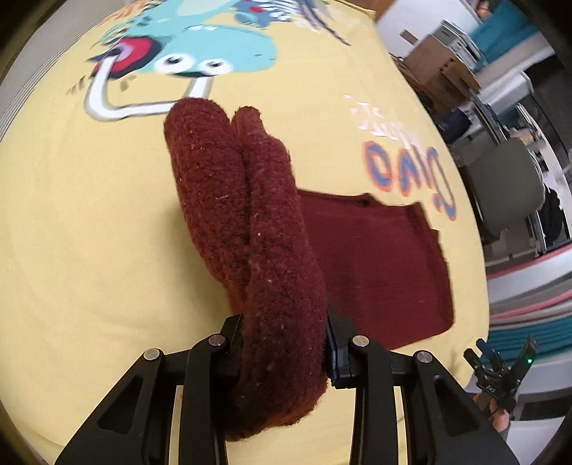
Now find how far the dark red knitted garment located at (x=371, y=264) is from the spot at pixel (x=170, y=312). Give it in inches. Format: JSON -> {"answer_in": 9.5}
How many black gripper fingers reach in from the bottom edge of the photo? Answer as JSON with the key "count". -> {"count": 2}
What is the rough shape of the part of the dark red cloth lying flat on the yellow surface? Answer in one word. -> rectangular
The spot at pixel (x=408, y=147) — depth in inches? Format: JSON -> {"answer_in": 16.8}
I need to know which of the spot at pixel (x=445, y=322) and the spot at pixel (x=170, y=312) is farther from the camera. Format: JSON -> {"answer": "spot at pixel (x=445, y=322)"}
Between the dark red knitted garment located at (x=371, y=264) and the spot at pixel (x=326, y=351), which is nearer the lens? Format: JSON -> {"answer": "spot at pixel (x=326, y=351)"}
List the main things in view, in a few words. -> dark red cloth, black gripper, yellow printed surface, grey chair
